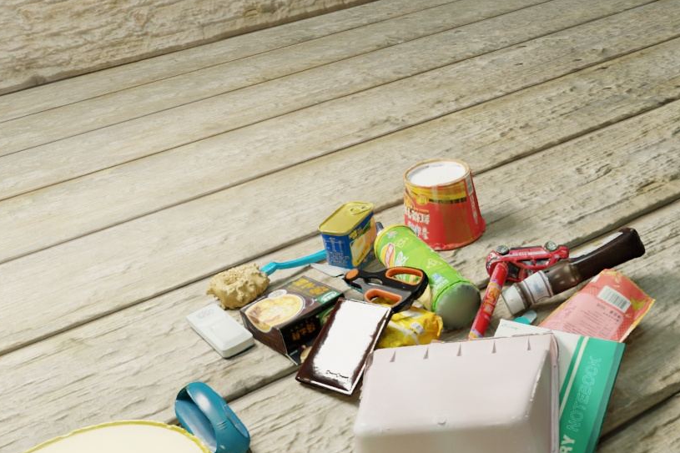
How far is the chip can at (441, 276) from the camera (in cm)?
108.4
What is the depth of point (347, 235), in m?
1.163
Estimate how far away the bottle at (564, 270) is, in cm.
102.9
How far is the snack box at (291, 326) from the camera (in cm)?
105.7
